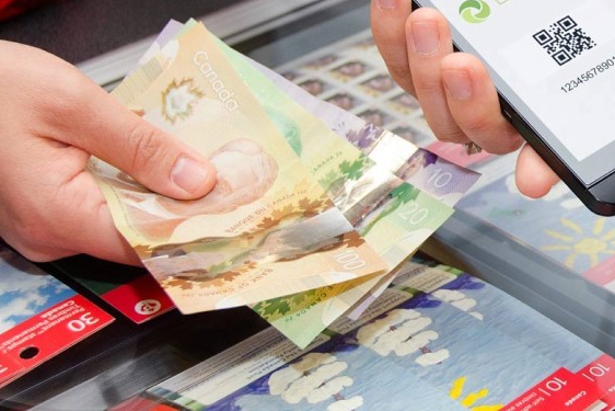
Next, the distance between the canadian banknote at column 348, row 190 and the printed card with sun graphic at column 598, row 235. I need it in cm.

It comes to 9.7 centimeters.

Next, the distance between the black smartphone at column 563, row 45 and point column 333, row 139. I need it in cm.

It comes to 9.7 centimeters.

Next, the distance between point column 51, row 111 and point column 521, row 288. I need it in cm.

It comes to 18.6 centimeters.

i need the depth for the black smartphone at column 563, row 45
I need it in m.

About 0.723 meters.

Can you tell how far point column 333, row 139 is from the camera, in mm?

Roughly 738 millimeters from the viewpoint.

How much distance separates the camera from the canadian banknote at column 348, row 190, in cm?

It's 72.4 centimeters away.

